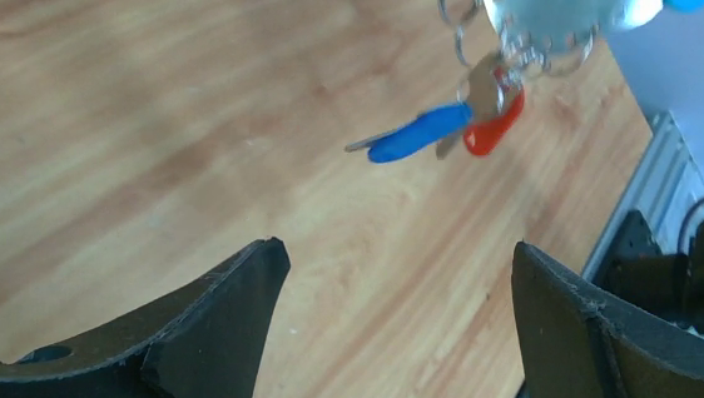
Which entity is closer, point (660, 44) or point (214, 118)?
point (214, 118)

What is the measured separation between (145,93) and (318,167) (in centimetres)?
10.4

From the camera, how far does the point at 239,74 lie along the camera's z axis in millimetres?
313

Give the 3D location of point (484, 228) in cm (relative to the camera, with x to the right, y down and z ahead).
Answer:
(10.2, 2.2, 41.0)

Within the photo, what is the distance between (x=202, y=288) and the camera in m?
0.109

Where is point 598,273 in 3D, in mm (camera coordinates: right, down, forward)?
(230, 70, 488)

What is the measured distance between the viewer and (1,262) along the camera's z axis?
23.0 cm

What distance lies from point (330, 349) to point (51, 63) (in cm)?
20.0

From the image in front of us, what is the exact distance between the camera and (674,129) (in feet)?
2.216

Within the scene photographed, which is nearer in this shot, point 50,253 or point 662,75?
point 50,253

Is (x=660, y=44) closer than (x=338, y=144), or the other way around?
(x=338, y=144)

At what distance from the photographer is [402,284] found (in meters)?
0.350

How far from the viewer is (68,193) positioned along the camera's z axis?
9.81 inches

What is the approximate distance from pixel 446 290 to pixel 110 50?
249 millimetres

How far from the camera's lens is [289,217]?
31.3 centimetres

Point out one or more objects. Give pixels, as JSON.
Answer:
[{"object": "dangling keys", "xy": [432, 129]}]

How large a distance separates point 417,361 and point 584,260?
22.7cm

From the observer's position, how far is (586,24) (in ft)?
0.553
